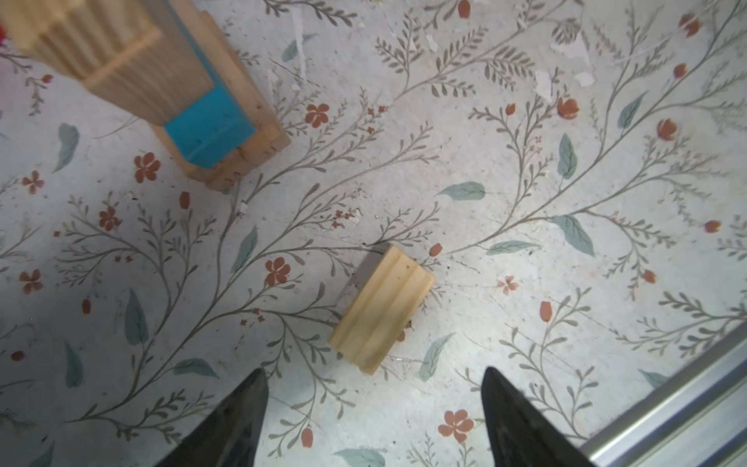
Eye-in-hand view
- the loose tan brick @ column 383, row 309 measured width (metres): 0.03
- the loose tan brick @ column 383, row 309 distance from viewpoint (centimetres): 14
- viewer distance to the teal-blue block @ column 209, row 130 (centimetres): 11
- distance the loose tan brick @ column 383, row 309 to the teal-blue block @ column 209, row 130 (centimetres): 11
